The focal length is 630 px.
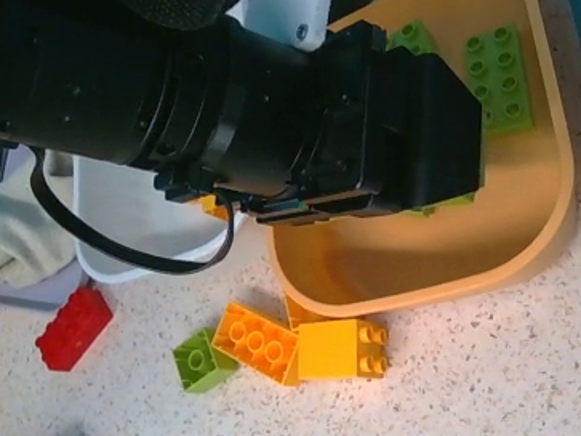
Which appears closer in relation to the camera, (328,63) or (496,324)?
(328,63)

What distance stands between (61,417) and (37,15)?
1.368 feet

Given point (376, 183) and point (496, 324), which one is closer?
point (376, 183)

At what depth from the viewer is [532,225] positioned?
325 mm

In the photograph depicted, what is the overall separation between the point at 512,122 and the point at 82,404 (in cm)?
38.2

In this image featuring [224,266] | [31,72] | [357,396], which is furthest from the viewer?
[224,266]

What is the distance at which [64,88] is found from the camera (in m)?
0.175

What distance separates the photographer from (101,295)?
51.2cm

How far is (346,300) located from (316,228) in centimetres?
5.1

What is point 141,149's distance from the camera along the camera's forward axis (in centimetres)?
19.9

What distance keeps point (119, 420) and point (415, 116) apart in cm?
35.0

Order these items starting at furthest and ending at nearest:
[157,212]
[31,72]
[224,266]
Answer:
[157,212]
[224,266]
[31,72]

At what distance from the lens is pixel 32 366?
1.788 feet

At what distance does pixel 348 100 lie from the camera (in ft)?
0.704

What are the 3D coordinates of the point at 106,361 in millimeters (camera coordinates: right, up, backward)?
(-142, -112, -494)

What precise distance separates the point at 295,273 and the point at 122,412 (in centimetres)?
21.5

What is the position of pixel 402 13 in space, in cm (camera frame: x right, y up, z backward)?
(7.3, 13.3, -41.1)

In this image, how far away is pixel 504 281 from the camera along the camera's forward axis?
27.6 centimetres

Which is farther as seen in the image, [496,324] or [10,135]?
[496,324]

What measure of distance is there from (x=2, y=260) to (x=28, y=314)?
0.052 meters

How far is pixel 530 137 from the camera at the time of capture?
338mm

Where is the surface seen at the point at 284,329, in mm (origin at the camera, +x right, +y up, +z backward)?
(-3, -67, -376)

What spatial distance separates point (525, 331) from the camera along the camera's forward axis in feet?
1.034
